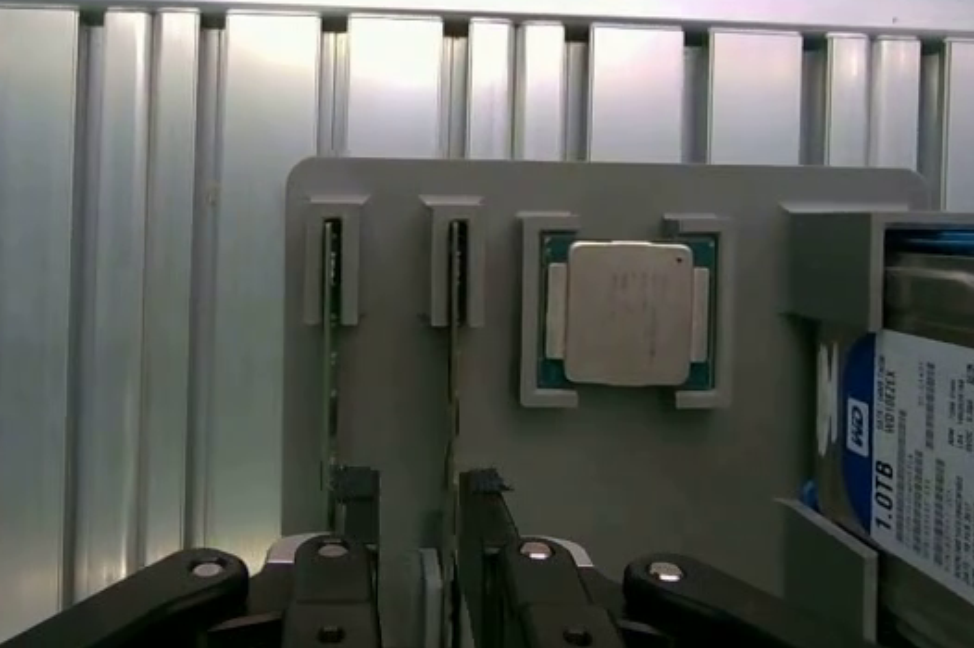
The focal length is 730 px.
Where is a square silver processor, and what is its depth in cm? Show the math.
Position in the image: (630, 302)
Endpoints: (627, 386), (632, 243)
Span in the image = √((632 - 627)² + (386 - 243)²) = 143 px
Real span ≈ 4.3 cm
Distance = focal length · real span / span in the image = 730 · 4.3 / 143 = 22.0 cm
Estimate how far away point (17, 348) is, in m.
0.24
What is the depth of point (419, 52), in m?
0.24
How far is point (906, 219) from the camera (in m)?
0.19
